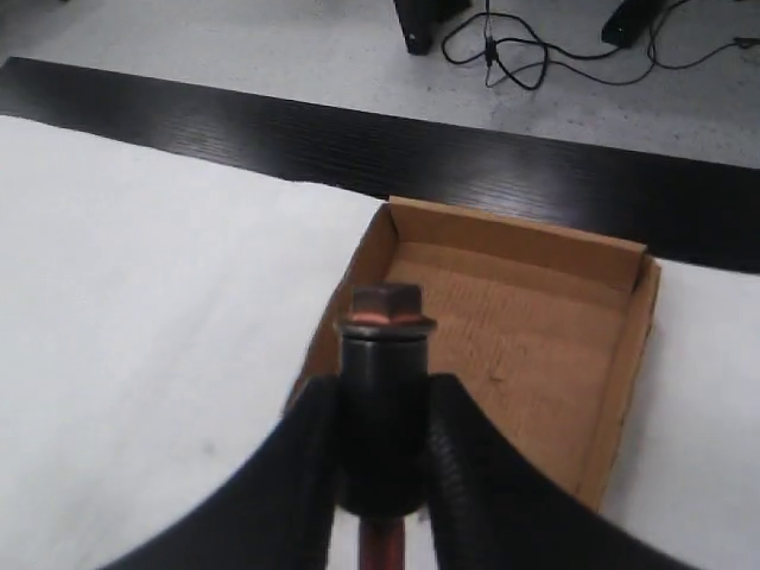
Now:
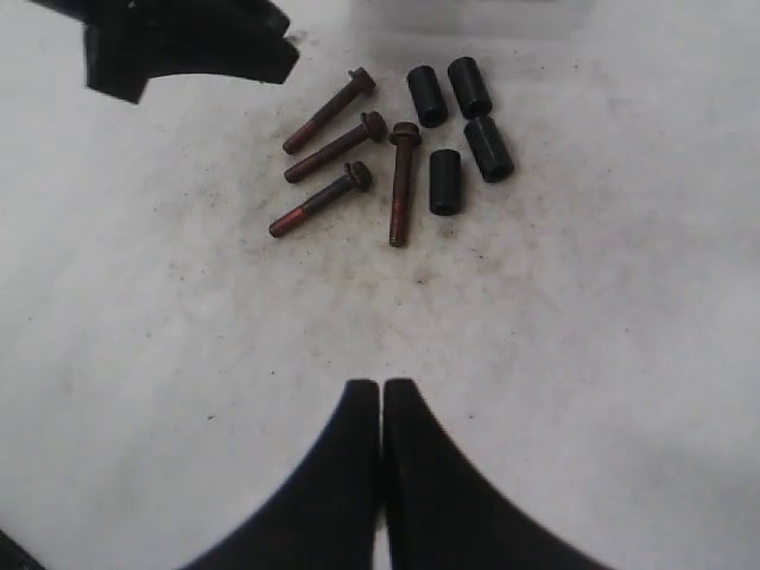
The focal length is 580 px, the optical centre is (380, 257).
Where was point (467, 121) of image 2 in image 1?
out of view
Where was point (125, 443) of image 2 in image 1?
out of view
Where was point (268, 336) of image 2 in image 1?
out of view
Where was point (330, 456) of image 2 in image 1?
on the gripper
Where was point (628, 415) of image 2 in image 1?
out of view
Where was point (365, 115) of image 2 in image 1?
out of view
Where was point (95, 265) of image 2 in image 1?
out of view
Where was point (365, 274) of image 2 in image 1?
out of view
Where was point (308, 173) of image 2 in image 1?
out of view
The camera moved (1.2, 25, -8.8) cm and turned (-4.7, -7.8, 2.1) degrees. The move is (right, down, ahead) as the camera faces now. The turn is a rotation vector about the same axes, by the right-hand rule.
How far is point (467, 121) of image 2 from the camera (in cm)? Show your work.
In image 1: out of view, so can't triangulate
Depth by eye ≈ 34.5 cm
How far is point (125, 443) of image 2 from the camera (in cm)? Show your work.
In image 1: out of view, so can't triangulate
Depth by eye ≈ 36.6 cm
